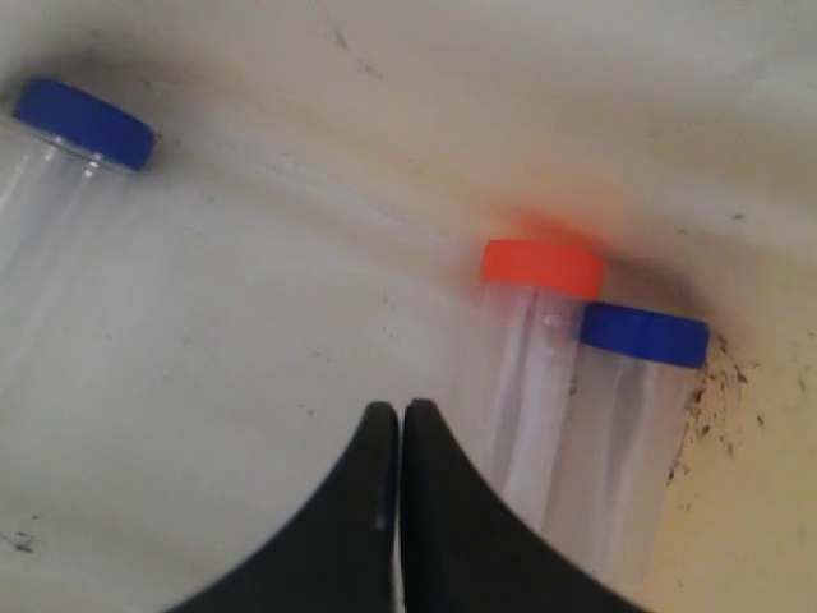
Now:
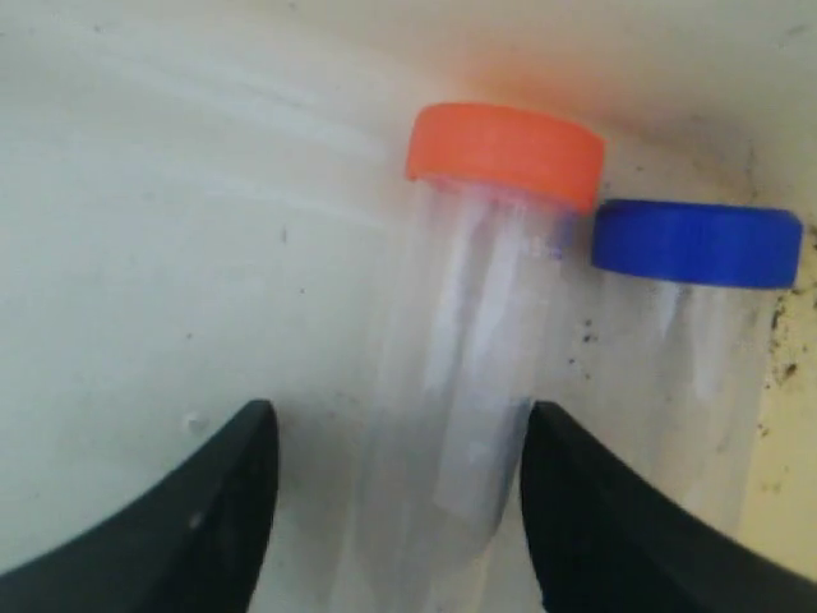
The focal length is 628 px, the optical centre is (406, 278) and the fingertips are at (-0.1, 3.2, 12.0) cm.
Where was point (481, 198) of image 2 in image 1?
[528, 294]
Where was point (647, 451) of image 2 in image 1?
[607, 468]
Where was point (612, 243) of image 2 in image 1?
[594, 329]
